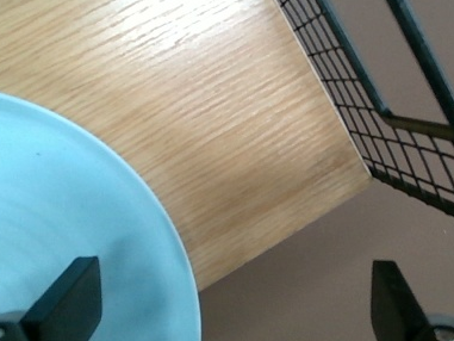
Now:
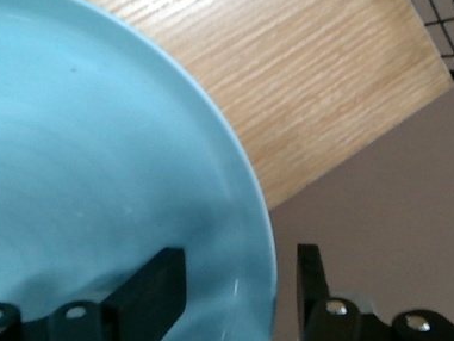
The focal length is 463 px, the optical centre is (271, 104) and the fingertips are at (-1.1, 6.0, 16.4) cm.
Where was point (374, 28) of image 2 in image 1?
[306, 135]
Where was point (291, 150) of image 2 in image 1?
[233, 234]
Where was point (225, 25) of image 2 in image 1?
[182, 132]
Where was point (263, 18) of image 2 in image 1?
[213, 126]
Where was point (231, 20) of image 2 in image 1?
[187, 128]
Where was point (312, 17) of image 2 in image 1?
[254, 126]
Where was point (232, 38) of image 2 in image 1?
[187, 143]
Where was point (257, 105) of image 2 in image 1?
[206, 197]
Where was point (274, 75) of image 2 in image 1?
[221, 173]
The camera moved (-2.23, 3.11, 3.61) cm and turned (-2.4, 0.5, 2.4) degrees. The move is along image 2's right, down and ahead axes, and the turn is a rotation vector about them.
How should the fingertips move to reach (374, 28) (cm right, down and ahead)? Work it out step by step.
Same point in image 1: (306, 135)
Lens distortion: small
With the camera's turn undone = (306, 135) rotated by (2.4, -0.5, -2.4) degrees = (303, 114)
Parallax in y = 114 - 28 = 86 px
Pixels from centre = 114 - 104 = 10 px
Depth = (focal length · move down - pixels from centre · move ahead) / parallax = (463 · 3.11 - 10 · 3.61) / 86 = (1439.93 - 36.1) / 86 = 1403.83 / 86 = 16.3 cm
Right of the camera = (x - centre x) · depth / focal length = (374 - 271) · 16.3 / 463 = 3.6 cm
Down from the camera = (y - centre y) · depth / focal length = (28 - 104) · 16.3 / 463 = -2.7 cm
Offset = (right, down, depth) - fingertips = (3.6, -2.7, 16.3) - (-1.1, 6.0, 16.4) = (4.7, -8.7, -0.1) cm
Would the fingertips close on that exact spot? no
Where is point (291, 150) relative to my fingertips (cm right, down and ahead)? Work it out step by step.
Same point in image 1: (233, 234)
Lens distortion: small
With the camera's turn undone = (233, 234) rotated by (2.4, -0.5, -2.4) degrees = (234, 215)
Parallax in y = 215 - 150 = 65 px
Pixels from centre = 215 - 104 = 111 px
Depth = (focal length · move down - pixels from centre · move ahead) / parallax = (463 · 3.11 - 111 · 3.61) / 65 = (1439.93 - 400.71) / 65 = 1039.22 / 65 = 16.0 cm
Right of the camera = (x - centre x) · depth / focal length = (291 - 271) · 16.0 / 463 = 0.7 cm
Down from the camera = (y - centre y) · depth / focal length = (150 - 104) · 16.0 / 463 = 1.6 cm
Offset = (right, down, depth) - fingertips = (0.7, 1.6, 16.0) - (-1.1, 6.0, 16.4) = (1.8, -4.4, -0.4) cm
Would the fingertips close on that exact spot? no
